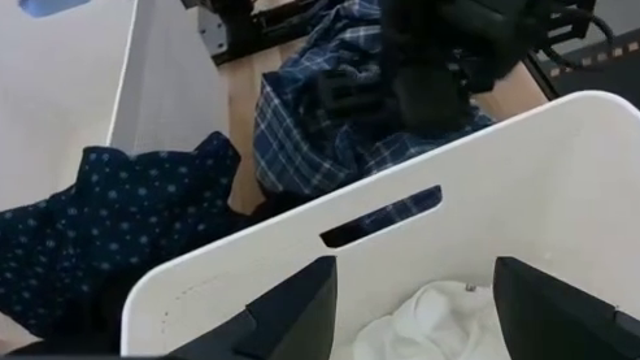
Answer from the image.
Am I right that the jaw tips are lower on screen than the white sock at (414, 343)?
Nope

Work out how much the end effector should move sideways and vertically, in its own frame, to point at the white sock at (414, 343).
0.7 inches to the right and 6.6 inches down

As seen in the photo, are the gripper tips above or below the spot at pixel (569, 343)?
Above

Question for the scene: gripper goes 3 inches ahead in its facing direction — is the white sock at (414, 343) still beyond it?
Yep

